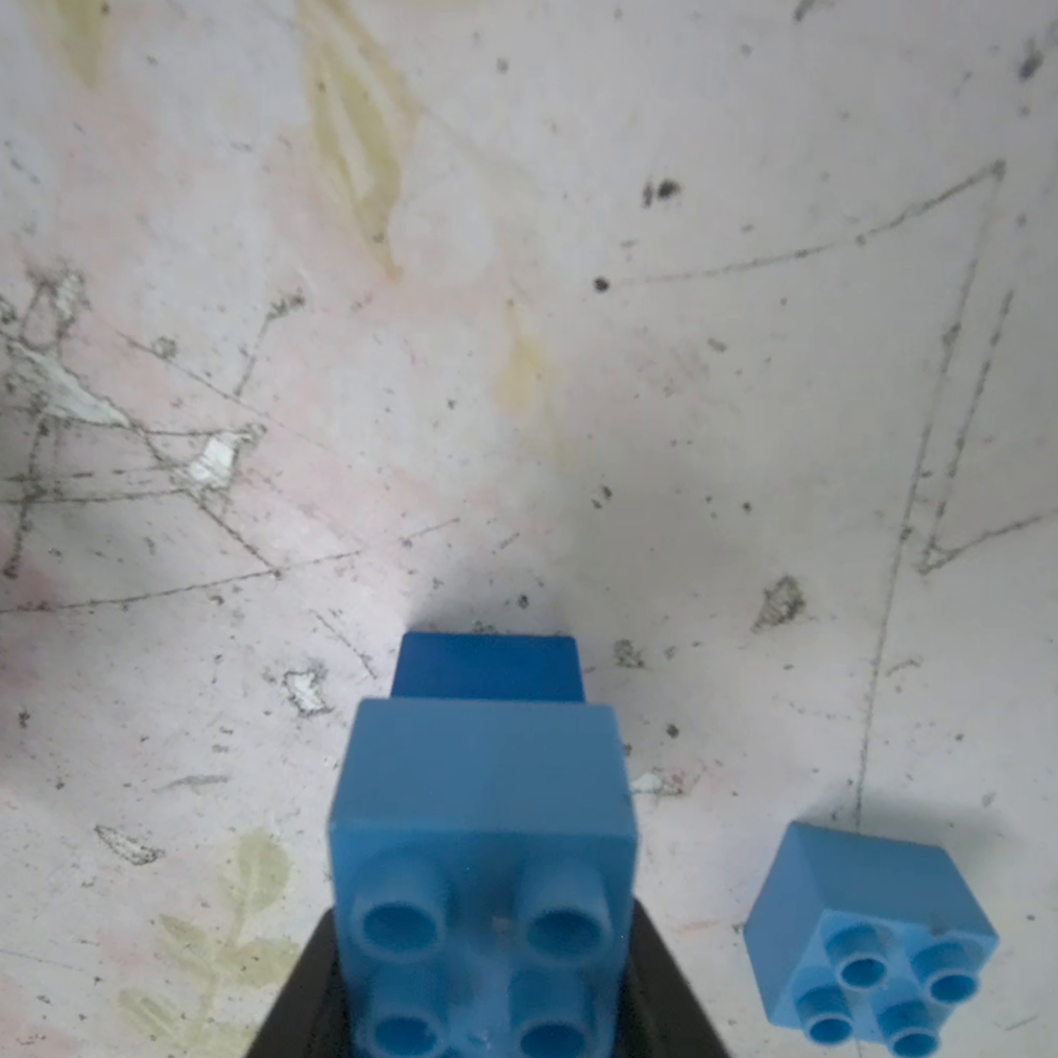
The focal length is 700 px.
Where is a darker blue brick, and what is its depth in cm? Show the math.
Pixel: (485, 668)
Edges: (397, 664), (580, 669)
Size in the image = √((580 - 397)² + (669 - 664)²) = 183 px
Actual size ≈ 3.1 cm
Depth = focal length · actual size / size in the image = 700 · 3.1 / 183 = 11.9 cm
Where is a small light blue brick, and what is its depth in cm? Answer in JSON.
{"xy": [869, 929], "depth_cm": 12.8}
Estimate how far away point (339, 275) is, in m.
0.105
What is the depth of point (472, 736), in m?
0.081
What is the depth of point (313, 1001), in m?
0.076
